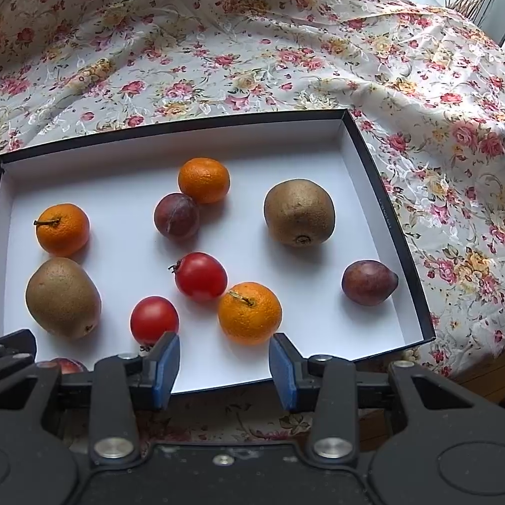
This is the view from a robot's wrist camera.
### The brown kiwi seen at (x=297, y=209): how wide? Tell me briefly.
53 millimeters wide.

### Compute the depth of the brown kiwi seen at (x=297, y=209) in camera coordinates. Tell me briefly.
Roughly 264 millimeters.

### Of the two, the floral cloth seen at (x=47, y=30) and the tangerine seen at (x=250, y=311), which is closest to the camera? Tell me briefly.
Looks like the tangerine.

### How far away does the plum seen at (x=367, y=281) sit from the point where this was shot? Tell me briefly.
Close to 261 millimeters.

### Let me check the distance from the brown kiwi seen at (x=297, y=209) to the floral cloth seen at (x=47, y=30). Tell me briefly.
Close to 403 millimeters.

